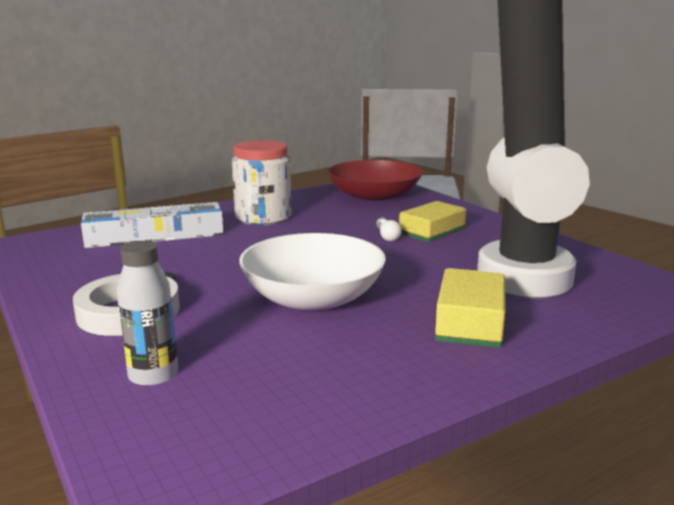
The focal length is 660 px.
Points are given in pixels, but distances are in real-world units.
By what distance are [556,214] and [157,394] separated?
1.480 feet

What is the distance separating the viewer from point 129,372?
0.58 metres

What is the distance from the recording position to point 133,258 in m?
0.55

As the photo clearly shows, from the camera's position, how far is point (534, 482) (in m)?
1.79

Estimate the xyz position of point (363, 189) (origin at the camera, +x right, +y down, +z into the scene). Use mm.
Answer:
(43, -102, 1073)

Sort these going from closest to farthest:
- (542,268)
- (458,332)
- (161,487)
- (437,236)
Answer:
(161,487)
(458,332)
(542,268)
(437,236)

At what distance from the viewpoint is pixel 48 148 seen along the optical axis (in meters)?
1.98

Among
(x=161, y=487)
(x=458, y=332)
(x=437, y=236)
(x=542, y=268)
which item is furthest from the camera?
(x=437, y=236)

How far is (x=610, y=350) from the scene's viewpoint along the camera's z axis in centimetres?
63.7

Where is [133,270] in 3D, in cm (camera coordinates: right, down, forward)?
(-16.9, 1.5, 55.0)

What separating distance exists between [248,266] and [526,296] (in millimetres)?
314

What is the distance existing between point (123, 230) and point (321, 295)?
37.5 centimetres

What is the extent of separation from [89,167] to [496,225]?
1500 mm

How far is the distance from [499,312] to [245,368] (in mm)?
245

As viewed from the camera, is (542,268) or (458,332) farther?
(542,268)

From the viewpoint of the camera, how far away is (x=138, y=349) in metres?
0.57

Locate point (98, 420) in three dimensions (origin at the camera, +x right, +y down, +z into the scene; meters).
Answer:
(-0.192, 0.135, 0.530)

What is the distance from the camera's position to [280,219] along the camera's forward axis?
997mm

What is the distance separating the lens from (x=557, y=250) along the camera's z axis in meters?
0.79

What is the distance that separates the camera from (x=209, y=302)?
74.0cm

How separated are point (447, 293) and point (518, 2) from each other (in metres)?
0.30
